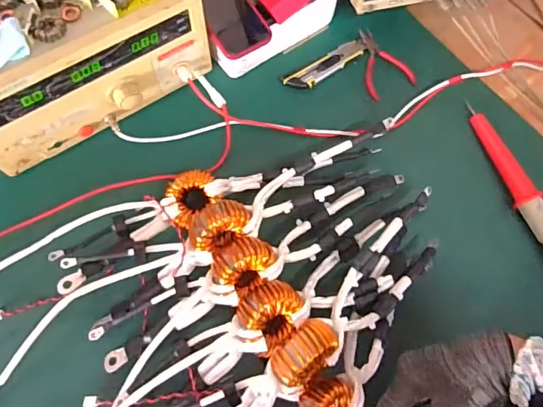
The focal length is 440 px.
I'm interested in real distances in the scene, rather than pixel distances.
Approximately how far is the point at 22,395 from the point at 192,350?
196 millimetres

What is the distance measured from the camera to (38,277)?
0.593m

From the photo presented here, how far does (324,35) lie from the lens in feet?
2.332

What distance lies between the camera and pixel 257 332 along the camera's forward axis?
19.51 inches

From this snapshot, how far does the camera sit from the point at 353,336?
0.536 meters

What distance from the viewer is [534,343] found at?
1.188ft

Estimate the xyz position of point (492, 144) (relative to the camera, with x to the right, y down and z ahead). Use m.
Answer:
(0.323, -0.089, 0.628)

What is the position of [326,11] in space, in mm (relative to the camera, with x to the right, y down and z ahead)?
(90, -313, 678)

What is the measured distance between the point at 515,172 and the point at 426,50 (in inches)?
9.66

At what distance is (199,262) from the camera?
53.1 centimetres

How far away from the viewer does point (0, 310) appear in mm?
552

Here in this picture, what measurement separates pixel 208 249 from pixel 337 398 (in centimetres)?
20.7

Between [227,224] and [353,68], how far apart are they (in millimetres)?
343

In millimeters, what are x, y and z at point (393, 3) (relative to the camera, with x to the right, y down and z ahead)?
(194, -318, 656)

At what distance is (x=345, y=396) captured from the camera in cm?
48.6

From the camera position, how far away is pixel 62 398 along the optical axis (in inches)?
21.10
